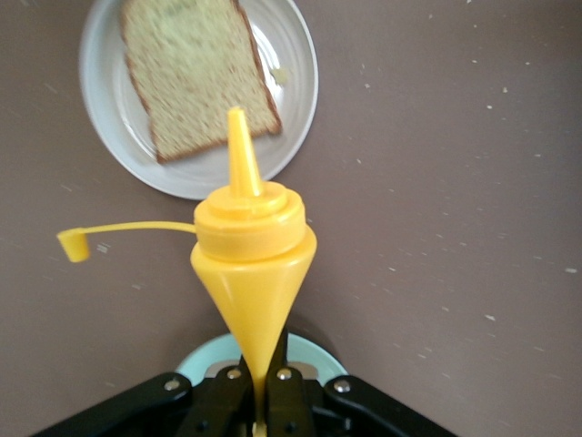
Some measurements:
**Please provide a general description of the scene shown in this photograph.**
A black gripper holds a yellow squeeze bottle, with its attached cap hanging open, above a brown speckled surface. A slice of bread rests on a pale plate beyond the bottle. A light blue, rounded object is partly visible behind the gripper.

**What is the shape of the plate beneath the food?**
Round

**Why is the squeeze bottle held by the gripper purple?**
The squeeze bottle is not purple; it is yellow.

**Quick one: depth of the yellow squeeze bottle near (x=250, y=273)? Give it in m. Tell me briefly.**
It's 0.116 m away.

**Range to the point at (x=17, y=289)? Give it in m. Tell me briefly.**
Roughly 0.359 m from the viewpoint.

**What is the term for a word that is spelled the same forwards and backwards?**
Such a word is called a palindrome.

